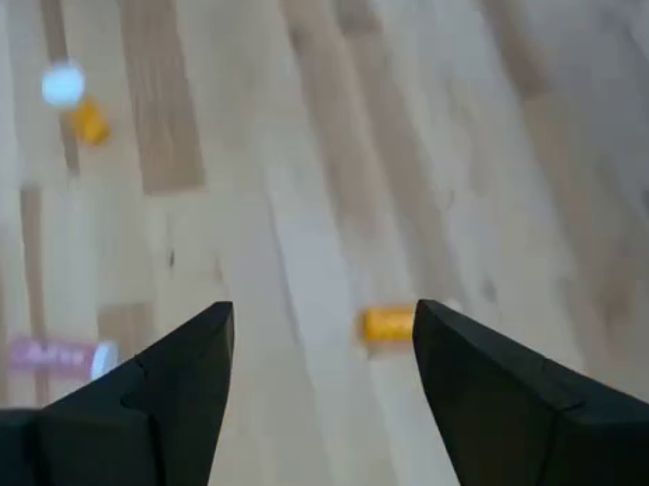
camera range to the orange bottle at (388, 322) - 12.2 in
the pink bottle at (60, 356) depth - 11.3 in
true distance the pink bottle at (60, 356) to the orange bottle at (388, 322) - 8.7 in
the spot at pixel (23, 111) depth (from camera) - 12.9 in
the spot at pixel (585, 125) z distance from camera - 15.5 in
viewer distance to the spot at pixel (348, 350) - 12.6 in
